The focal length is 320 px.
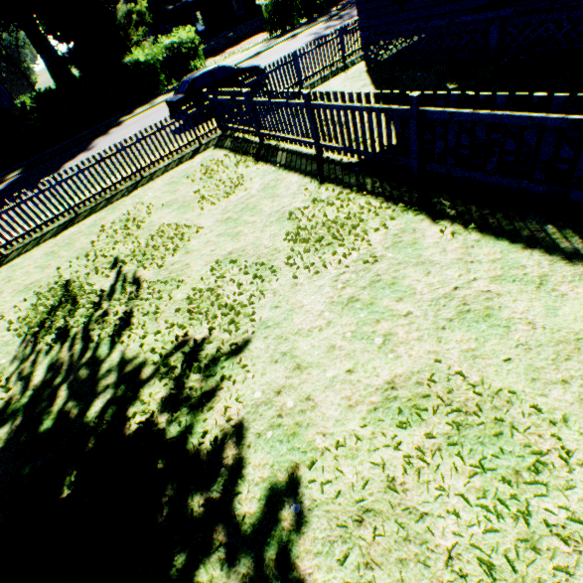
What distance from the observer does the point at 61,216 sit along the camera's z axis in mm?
10307

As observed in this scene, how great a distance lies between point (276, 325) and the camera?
4.64 m

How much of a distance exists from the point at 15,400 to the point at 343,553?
5530 mm

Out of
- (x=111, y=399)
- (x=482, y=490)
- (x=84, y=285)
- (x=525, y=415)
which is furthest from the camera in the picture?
(x=84, y=285)

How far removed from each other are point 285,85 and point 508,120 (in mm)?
12129

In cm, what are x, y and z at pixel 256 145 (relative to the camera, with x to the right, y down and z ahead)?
(-112, -467, 1006)

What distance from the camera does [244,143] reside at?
10.4 m

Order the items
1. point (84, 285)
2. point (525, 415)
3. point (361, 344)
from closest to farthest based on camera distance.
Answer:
point (525, 415) < point (361, 344) < point (84, 285)

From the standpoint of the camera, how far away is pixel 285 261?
5.60 meters

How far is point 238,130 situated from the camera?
10.9 meters

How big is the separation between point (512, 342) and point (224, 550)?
358 cm

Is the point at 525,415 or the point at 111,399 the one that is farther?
the point at 111,399

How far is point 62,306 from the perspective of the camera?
261 inches

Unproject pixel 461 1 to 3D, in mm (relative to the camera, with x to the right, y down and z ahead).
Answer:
(4862, -8320, 9106)

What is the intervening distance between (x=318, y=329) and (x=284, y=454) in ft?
5.33

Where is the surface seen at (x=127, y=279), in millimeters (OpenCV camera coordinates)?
(-3510, -260, 6715)

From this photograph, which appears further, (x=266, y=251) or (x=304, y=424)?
(x=266, y=251)

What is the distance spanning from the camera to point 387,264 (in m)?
4.84

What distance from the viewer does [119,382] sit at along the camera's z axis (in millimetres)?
4741

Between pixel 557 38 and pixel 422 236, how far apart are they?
26.0ft

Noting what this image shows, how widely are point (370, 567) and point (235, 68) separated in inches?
662

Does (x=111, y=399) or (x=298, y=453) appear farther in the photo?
(x=111, y=399)

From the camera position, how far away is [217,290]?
18.1 ft
